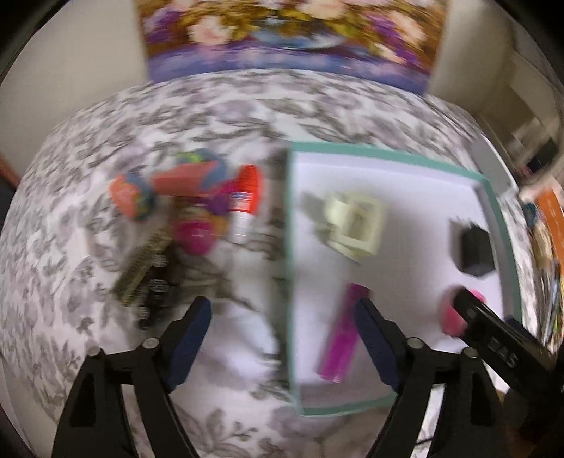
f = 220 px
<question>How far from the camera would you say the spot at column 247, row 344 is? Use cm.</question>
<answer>15.7</answer>
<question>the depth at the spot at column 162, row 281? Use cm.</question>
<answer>14.6</answer>
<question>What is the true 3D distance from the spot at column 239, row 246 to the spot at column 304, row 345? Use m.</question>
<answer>0.100</answer>
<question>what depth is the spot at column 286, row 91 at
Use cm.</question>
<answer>27.7</answer>
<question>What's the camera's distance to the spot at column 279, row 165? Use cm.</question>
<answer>21.9</answer>
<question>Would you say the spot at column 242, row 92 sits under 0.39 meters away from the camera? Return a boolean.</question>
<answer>True</answer>
